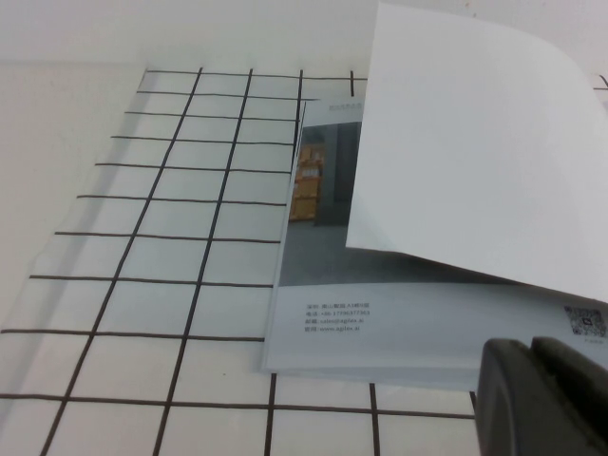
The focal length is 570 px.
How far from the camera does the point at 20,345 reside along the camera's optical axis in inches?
12.36

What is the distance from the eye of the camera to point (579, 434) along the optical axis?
0.251 feet

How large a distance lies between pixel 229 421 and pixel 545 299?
190 millimetres

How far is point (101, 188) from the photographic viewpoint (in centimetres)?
42.2

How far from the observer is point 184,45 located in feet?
1.857

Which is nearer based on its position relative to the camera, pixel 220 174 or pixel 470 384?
pixel 470 384

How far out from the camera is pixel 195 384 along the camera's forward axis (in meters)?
0.293

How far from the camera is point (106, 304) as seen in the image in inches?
13.21

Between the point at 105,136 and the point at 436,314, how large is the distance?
1.020 ft

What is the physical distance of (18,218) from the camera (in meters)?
0.396

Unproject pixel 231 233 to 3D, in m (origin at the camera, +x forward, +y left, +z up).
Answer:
(0.383, 0.047, 0.002)

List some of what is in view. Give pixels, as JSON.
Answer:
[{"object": "blank sheet", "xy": [476, 161]}]

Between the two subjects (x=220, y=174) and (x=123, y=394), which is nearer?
(x=123, y=394)

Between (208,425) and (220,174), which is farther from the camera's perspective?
(220,174)

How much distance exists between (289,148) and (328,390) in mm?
229

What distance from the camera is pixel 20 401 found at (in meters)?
0.288

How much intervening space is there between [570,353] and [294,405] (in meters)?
0.199

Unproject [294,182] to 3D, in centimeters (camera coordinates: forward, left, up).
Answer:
(42.2, 0.4, 3.9)
